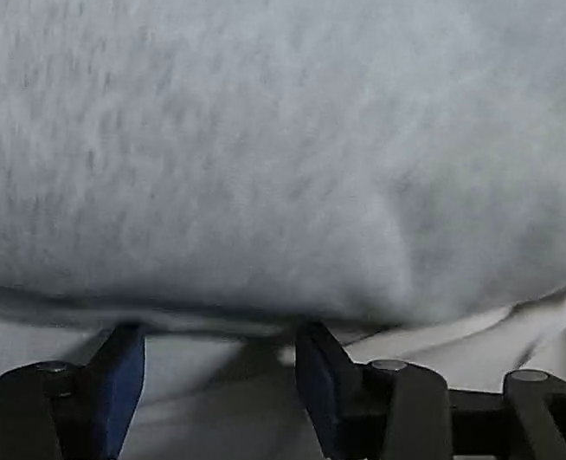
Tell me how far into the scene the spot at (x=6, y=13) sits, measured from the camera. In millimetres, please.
Measured from the camera, the spot at (x=6, y=13) is 105 mm away.

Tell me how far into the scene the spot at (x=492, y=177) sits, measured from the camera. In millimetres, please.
Measured from the camera, the spot at (x=492, y=177) is 140 mm away.

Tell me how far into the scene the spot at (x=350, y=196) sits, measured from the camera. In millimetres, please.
Measured from the camera, the spot at (x=350, y=196) is 128 mm away.

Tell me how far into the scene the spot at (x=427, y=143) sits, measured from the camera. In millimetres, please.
Measured from the camera, the spot at (x=427, y=143) is 136 mm away.

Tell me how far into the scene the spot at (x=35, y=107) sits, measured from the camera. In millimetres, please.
Measured from the camera, the spot at (x=35, y=107) is 106 mm away.

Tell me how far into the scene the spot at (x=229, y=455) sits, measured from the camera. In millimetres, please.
Measured from the camera, the spot at (x=229, y=455) is 153 mm away.

